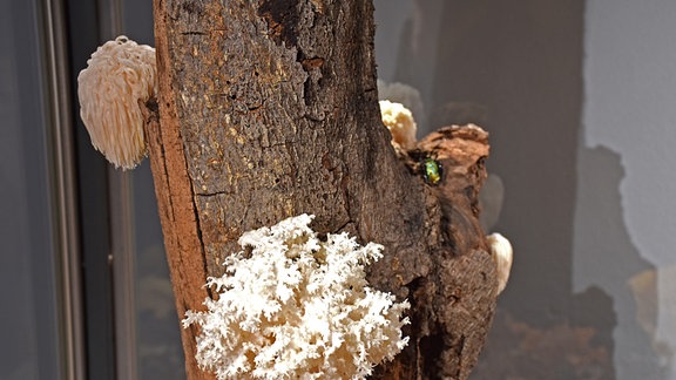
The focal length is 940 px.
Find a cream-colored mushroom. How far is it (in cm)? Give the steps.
Location: (117, 99)
Endpoints: (115, 165), (121, 35)
Apparent size = √((121 - 115)² + (165 - 35)²) = 130 px
Physical size ≈ 9.0 cm
Distance from the camera = focal length × physical size / apparent size = 940 × 9.0 / 130 = 65.1 cm
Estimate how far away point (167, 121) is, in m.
0.620
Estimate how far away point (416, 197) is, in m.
0.672
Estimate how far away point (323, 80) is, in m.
0.619
